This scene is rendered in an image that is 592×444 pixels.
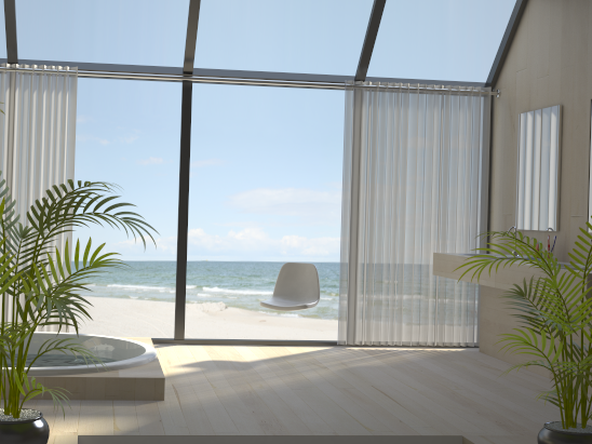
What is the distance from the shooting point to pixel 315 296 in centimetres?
717

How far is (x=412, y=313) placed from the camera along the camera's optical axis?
300 inches

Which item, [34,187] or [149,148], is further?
[149,148]

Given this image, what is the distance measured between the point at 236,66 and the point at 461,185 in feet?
34.9

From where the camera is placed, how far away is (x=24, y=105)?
23.1 feet

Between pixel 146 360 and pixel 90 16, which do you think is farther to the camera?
pixel 90 16

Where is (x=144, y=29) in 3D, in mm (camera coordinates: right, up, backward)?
(-2801, 3552, -17439)

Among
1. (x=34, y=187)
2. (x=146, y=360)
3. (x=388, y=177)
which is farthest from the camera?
(x=388, y=177)

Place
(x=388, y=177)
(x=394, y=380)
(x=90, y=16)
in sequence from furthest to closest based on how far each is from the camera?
1. (x=90, y=16)
2. (x=388, y=177)
3. (x=394, y=380)

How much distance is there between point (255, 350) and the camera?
726 centimetres

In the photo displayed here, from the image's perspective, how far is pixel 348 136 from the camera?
753 cm

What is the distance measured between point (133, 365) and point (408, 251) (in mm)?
2883

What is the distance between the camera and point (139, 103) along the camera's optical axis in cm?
1744

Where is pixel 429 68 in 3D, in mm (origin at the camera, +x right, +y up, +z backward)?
(2441, 2823, -17737)

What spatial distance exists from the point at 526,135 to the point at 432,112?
0.80 m

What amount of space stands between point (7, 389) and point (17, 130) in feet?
8.65

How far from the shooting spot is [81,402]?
5.07m

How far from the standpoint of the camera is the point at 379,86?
7558 millimetres

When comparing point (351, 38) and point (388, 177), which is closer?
point (388, 177)

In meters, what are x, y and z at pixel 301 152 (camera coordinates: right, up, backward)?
(0.10, 1.29, -17.83)

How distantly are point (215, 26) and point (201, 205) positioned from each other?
11.0 feet

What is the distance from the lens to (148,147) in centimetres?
1750

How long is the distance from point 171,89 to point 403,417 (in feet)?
43.6
